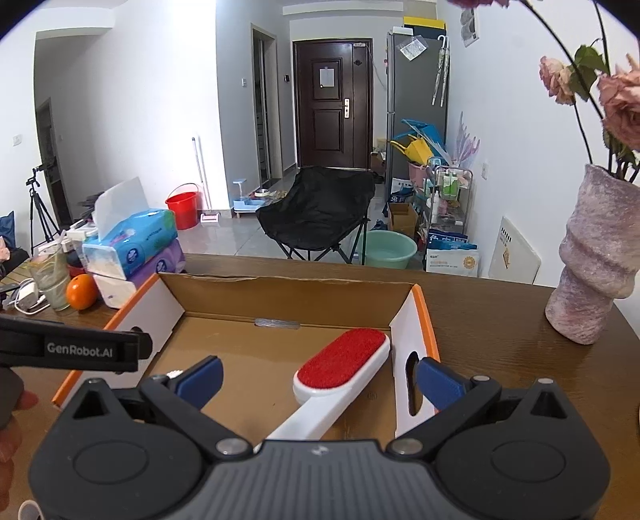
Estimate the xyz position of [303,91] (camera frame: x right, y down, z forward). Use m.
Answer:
(-0.280, -2.991, 3.795)

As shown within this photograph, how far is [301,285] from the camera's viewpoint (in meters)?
0.338

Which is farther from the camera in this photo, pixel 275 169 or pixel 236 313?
pixel 275 169

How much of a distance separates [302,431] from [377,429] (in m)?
0.103

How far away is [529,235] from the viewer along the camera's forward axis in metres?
0.934

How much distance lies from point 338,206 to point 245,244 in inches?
39.98

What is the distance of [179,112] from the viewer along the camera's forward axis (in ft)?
7.188

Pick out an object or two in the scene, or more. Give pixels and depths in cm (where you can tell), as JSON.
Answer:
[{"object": "vase", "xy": [592, 256]}, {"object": "brush", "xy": [340, 370], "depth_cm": 24.5}]

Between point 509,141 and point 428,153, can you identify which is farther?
point 428,153

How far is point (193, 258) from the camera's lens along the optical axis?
20.89 inches

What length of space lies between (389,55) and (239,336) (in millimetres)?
2845

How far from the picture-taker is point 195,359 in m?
0.322

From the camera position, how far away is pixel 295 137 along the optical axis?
13.921ft

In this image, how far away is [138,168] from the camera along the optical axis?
2.577 meters

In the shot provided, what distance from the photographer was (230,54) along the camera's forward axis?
207.2cm

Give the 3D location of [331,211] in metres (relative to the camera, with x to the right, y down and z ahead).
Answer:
(0.057, -0.433, 1.614)

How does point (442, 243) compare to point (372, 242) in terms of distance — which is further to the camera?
point (372, 242)

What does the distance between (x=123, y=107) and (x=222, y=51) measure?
1239 millimetres
